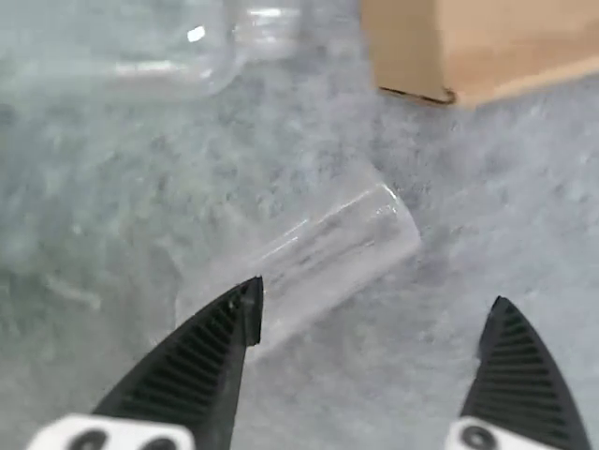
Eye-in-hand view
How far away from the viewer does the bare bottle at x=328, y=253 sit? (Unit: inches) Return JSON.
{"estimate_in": 7.6}

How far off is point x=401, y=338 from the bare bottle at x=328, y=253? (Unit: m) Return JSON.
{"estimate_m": 0.070}

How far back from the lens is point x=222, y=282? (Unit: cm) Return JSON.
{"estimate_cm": 18.5}

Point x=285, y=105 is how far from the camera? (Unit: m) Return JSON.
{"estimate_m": 0.166}

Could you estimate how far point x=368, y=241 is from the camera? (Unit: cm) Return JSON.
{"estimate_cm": 19.8}

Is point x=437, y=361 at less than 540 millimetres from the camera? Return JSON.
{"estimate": true}

